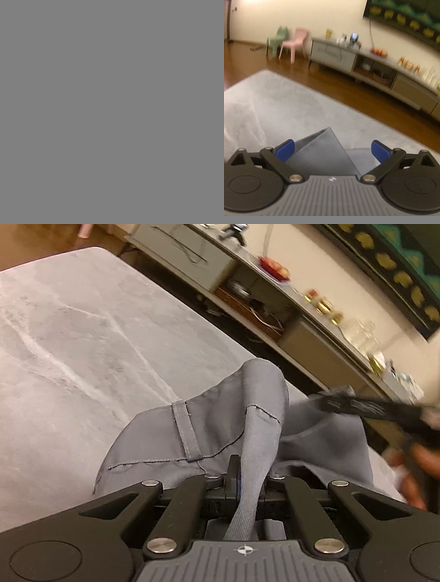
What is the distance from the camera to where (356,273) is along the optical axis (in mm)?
1563

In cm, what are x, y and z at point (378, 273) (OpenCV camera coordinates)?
(97.0, -80.1, 144.5)

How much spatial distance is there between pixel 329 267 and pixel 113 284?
1584 millimetres

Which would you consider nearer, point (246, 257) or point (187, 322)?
point (187, 322)

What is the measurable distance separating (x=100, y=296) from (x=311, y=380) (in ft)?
4.715

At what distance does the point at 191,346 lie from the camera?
481 millimetres

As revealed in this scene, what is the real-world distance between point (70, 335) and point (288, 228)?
168.1cm

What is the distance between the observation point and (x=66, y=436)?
0.810ft

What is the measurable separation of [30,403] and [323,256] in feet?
5.982

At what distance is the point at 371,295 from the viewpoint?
1610 mm

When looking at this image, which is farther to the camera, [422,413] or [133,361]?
[133,361]

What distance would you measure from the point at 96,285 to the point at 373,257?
164.5 cm

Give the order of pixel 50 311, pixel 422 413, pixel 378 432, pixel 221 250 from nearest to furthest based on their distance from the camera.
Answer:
pixel 422 413
pixel 50 311
pixel 221 250
pixel 378 432

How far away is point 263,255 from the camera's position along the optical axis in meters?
1.665

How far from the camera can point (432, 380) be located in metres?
1.801

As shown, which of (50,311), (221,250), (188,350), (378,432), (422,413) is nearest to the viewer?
(422,413)

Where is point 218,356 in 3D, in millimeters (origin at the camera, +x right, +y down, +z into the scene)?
(-3, -82, 509)

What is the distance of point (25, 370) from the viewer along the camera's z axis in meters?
0.257

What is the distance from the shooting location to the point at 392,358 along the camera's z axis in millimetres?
1815

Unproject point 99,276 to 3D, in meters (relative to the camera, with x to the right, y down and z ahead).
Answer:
(-0.223, -0.225, 0.449)

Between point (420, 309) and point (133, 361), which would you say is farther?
point (420, 309)

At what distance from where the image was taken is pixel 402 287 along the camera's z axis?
1438 mm

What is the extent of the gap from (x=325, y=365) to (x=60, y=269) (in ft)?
4.902
